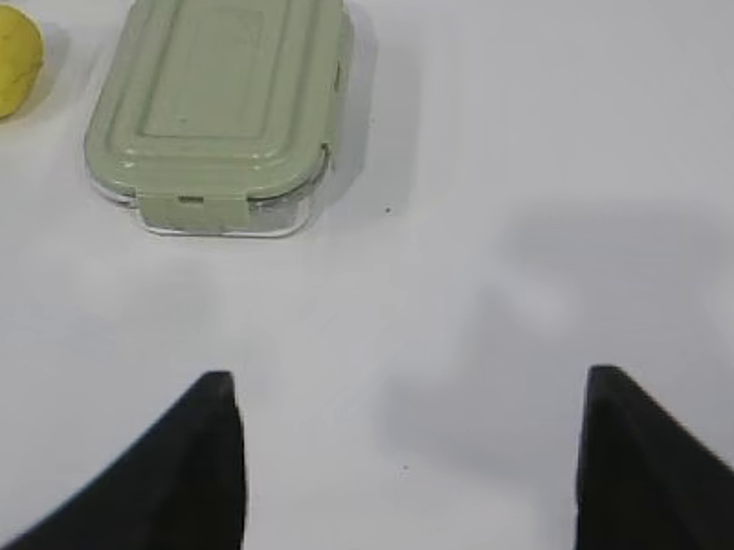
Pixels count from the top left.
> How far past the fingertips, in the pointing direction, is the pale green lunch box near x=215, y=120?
10.6 in
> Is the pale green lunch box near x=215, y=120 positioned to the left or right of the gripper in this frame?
left
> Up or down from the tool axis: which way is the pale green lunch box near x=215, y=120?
down
